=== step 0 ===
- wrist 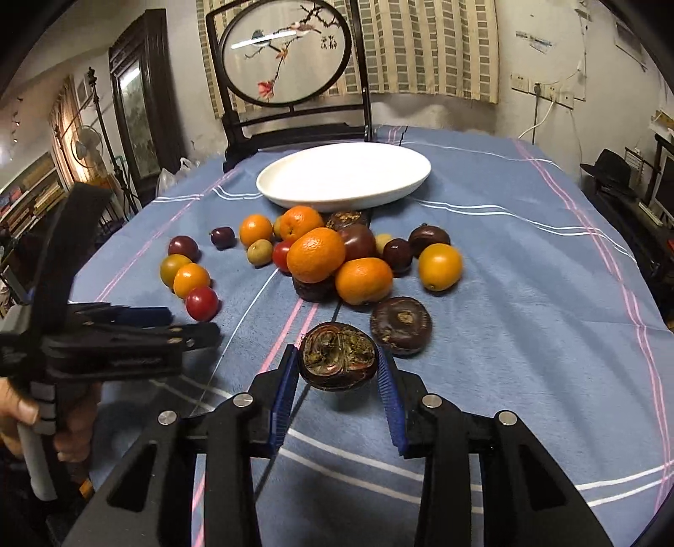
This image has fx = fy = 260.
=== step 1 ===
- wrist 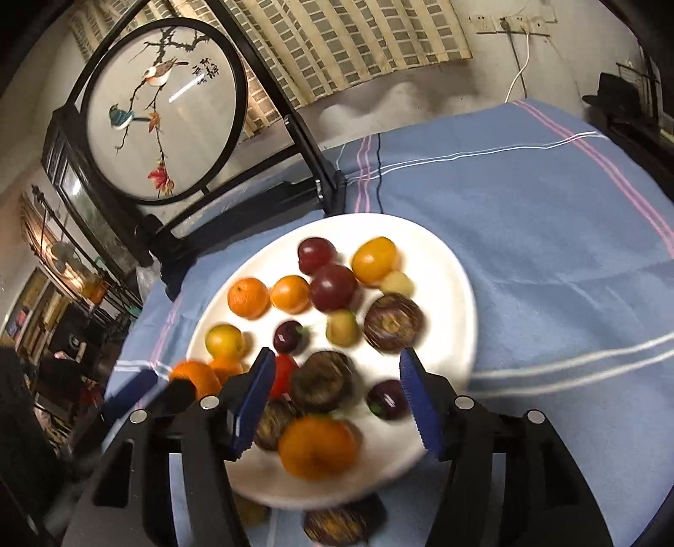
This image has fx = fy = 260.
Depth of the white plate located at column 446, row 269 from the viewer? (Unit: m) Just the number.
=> 0.17
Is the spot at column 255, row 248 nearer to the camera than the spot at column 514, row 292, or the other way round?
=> spot at column 514, row 292
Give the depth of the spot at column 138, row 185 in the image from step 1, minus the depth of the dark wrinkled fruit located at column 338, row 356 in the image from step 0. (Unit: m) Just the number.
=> 0.19
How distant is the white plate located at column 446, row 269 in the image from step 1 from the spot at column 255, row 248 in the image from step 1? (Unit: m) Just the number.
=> 0.29
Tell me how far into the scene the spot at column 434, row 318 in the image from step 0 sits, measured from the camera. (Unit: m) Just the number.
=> 0.18
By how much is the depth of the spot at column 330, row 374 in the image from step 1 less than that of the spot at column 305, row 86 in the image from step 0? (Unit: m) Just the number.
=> 0.72
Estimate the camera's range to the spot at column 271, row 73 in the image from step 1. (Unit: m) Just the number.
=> 0.21
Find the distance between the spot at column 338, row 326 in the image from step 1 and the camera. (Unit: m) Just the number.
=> 0.18
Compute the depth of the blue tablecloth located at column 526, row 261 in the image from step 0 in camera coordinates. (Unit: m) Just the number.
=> 0.21
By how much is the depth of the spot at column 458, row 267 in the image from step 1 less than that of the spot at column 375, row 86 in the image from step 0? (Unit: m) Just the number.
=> 0.71
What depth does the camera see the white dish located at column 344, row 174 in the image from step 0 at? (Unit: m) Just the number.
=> 0.39
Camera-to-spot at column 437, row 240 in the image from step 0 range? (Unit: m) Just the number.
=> 0.21
